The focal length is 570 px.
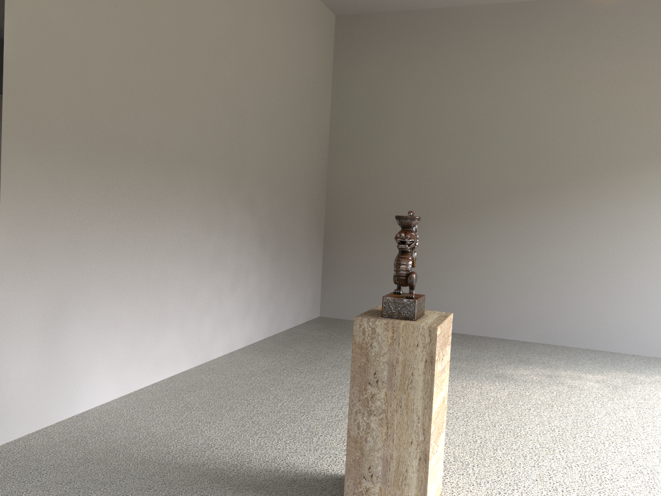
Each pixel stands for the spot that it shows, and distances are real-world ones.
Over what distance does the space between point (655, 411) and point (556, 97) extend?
9.10ft

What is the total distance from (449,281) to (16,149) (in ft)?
12.8

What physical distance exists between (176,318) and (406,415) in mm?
2014

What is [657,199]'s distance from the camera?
472 cm

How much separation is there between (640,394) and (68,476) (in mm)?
3333

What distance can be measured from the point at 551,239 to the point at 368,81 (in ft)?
7.43

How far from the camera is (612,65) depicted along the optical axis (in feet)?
15.8

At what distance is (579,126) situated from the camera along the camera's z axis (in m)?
4.91

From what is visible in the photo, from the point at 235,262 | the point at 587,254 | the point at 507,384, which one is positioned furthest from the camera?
the point at 587,254

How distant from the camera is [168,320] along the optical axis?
345cm

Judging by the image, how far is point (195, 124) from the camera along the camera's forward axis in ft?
11.7

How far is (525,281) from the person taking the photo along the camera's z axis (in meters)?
5.10

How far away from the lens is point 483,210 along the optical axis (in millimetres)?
5210

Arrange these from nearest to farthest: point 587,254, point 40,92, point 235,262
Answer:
point 40,92 < point 235,262 < point 587,254

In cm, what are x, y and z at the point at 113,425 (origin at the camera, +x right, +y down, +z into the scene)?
(-102, 86, 269)

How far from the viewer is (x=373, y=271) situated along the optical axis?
18.4ft

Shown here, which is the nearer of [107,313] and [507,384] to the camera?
[107,313]

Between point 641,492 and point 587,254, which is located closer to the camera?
point 641,492

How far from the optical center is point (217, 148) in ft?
12.6

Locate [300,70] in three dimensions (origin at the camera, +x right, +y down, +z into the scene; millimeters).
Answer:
(-261, -1491, 4978)

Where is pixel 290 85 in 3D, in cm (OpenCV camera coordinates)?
(-33, -132, 482)

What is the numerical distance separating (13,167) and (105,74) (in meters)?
0.72

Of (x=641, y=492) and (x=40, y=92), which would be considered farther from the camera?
(x=40, y=92)
